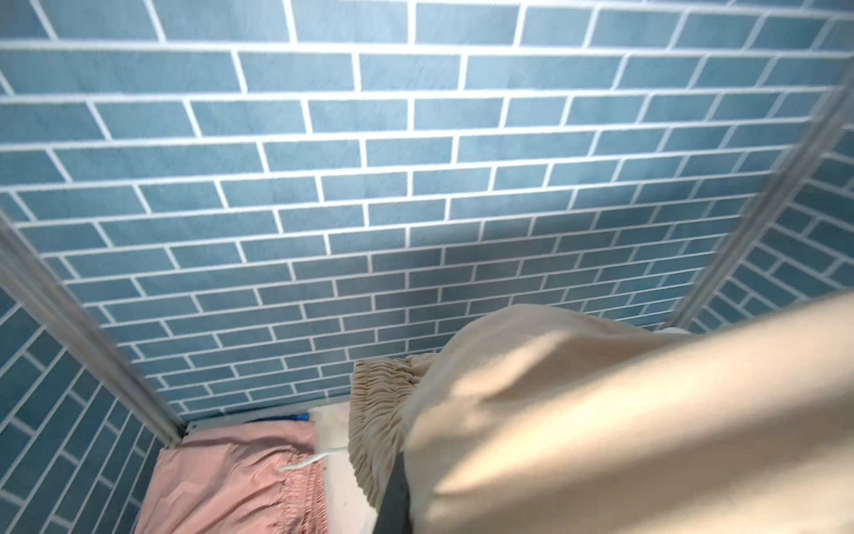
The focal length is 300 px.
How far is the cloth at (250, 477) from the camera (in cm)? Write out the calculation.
True span: about 27.2 cm
Edge pixels: (152, 477), (322, 477)
Span in the image = 322 - 152 = 170 px
Depth = focal length * true span / span in the image = 300 * 27.2 / 170 = 48.0 cm
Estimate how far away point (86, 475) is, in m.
0.48
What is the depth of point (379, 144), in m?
0.37
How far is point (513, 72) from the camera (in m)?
0.36
